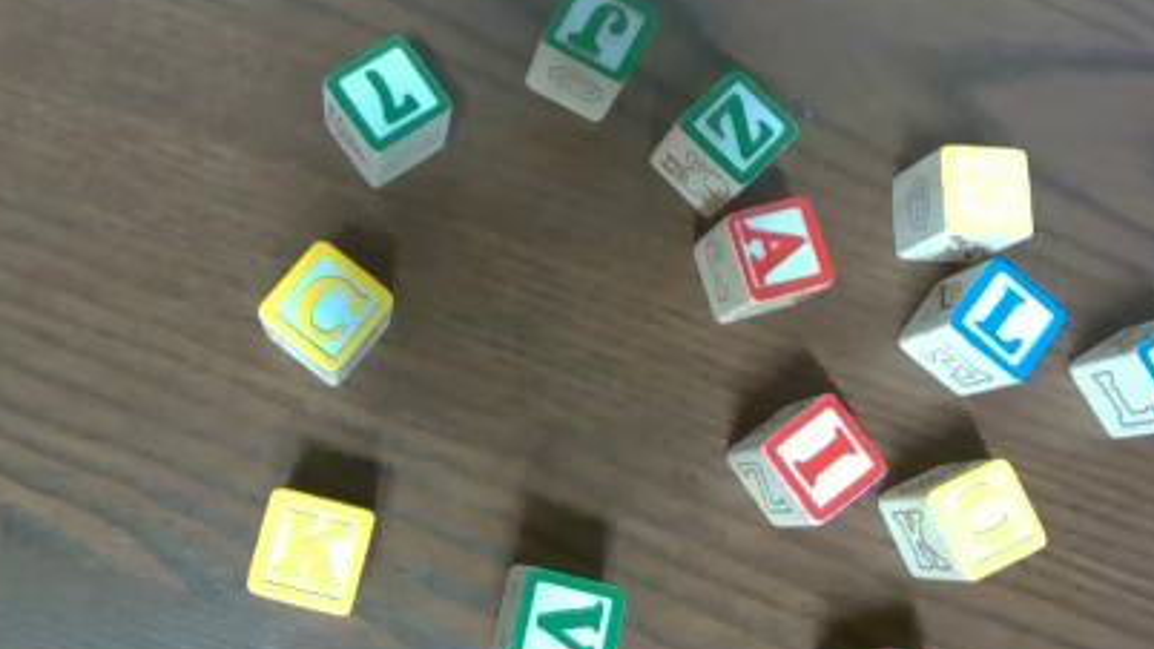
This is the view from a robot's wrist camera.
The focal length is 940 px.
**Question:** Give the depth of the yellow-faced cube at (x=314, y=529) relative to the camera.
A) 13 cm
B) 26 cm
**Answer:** B

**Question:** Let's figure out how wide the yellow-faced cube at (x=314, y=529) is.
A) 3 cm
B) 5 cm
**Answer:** A

